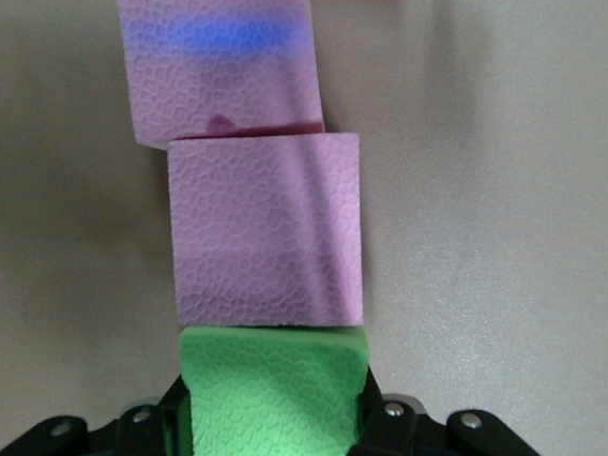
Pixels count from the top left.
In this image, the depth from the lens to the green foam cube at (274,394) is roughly 126 mm.
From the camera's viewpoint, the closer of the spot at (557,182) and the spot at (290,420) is the spot at (290,420).
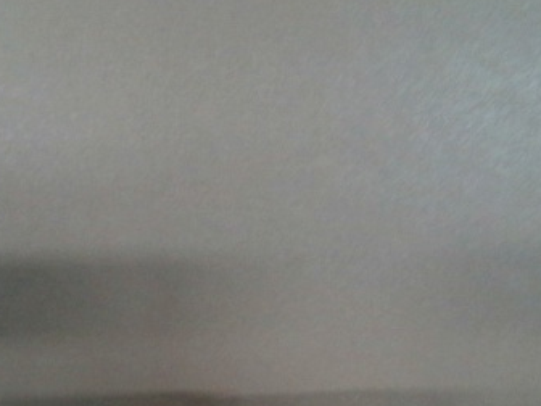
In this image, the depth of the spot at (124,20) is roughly 217 mm.
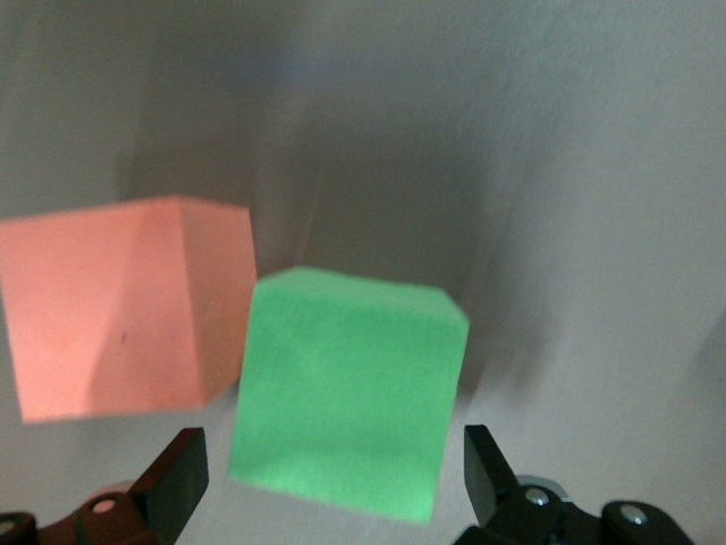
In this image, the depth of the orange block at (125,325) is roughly 125 mm.
